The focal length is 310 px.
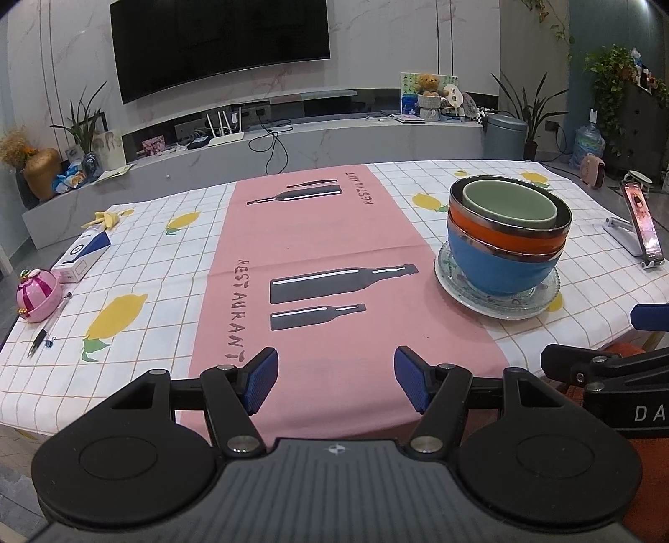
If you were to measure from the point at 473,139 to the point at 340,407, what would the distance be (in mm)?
1807

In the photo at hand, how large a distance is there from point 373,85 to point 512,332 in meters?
1.737

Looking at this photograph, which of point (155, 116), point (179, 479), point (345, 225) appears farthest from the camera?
point (155, 116)

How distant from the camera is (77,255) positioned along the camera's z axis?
1.307 feet

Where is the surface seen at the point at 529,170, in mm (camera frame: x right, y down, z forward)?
(491, -276, 646)

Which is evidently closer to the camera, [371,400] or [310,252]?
[371,400]

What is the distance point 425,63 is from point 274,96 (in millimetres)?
919

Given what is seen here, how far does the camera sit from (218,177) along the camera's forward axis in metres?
1.491

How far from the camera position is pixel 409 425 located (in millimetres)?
217

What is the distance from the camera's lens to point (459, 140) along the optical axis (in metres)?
1.560

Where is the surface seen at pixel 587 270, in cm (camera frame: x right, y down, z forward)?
(35.5, -1.3, 33.4)

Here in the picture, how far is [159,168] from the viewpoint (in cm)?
138.9

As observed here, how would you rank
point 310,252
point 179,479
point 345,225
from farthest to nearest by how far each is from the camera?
point 345,225
point 310,252
point 179,479

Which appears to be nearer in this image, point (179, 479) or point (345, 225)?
point (179, 479)

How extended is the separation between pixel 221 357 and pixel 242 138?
4.742 feet

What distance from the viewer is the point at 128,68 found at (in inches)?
43.97

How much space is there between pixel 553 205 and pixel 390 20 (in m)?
1.750

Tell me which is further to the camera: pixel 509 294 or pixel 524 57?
pixel 524 57

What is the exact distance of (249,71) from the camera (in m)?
1.386

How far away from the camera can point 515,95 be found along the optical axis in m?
1.567

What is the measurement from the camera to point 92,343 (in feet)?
0.942

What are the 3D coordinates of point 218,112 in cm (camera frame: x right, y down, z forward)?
(-64.5, -92.8, 146.9)

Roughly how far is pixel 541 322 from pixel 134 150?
6.815 feet
